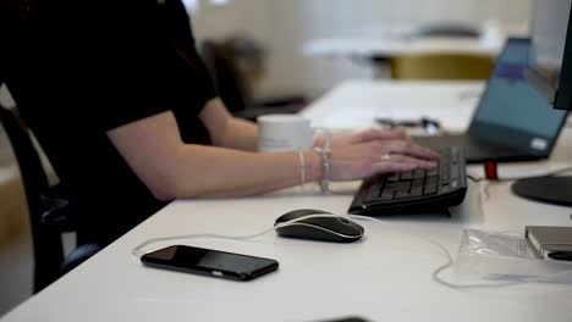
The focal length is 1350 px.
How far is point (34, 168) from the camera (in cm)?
189.4
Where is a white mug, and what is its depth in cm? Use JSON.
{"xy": [285, 133], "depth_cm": 188.9}
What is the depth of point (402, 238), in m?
1.558
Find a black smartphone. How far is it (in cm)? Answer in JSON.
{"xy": [209, 262], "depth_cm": 145.0}
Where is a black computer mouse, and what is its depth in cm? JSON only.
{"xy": [319, 227], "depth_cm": 153.9}
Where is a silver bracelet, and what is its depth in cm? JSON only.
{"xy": [324, 168], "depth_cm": 178.2}
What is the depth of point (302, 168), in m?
1.774
